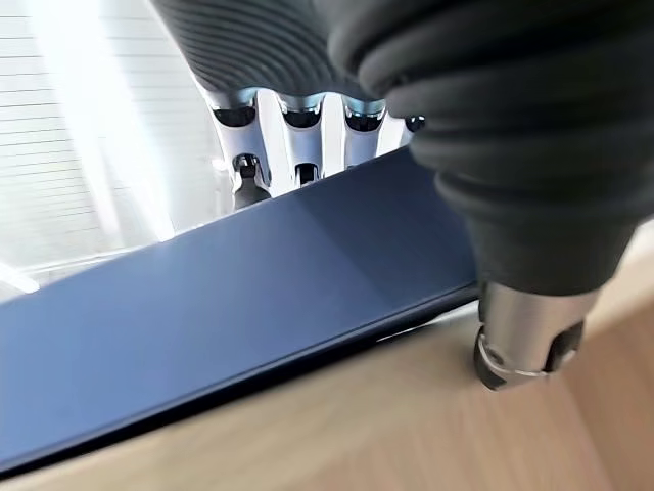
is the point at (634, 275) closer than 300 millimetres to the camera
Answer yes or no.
yes
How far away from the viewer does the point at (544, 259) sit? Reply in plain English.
It's roughly 72 millimetres from the lens.
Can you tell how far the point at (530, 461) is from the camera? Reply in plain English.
Roughly 130 millimetres from the viewpoint.
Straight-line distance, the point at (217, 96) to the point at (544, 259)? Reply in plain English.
About 106 millimetres.
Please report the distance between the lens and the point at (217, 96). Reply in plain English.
Close to 105 millimetres.
